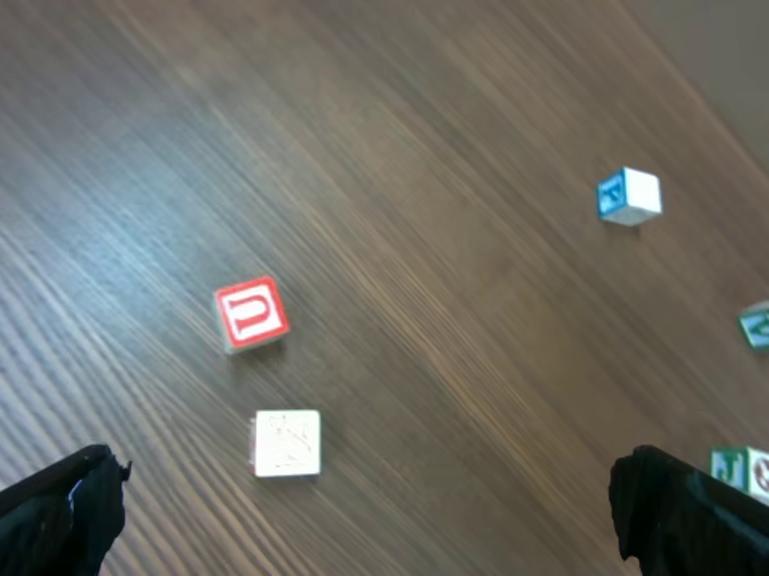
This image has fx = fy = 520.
Prompt: For an observer opposite the camera and looking at it, does the pale cube at <630, 191> appear to the left of the red-faced cube at <250, 306>?
Response: yes

Prompt: If the gripper were directly over the pale cube at <630, 191> but should be over the red-faced cube at <250, 306>, which way should it shift to correct the error, left or right?
Response: left

Prompt: If each object's y is its pixel distance from the top edge of the image, which is nearer zero, the pale cube at <630, 191> or the red-faced cube at <250, 306>?
Response: the pale cube

